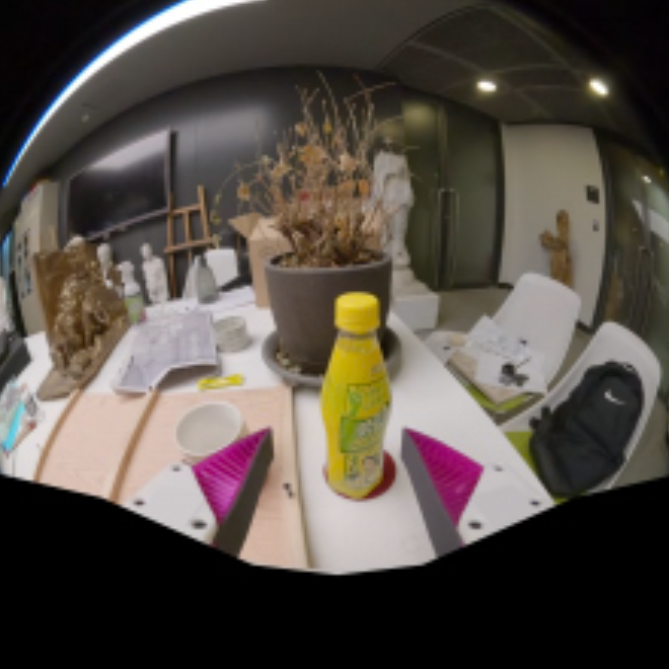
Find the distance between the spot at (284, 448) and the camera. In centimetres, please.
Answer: 31.8
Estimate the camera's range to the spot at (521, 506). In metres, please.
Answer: 0.061
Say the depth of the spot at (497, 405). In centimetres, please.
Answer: 73.9
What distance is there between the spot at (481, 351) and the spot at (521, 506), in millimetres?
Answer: 1113
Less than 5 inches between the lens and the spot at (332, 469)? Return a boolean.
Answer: False
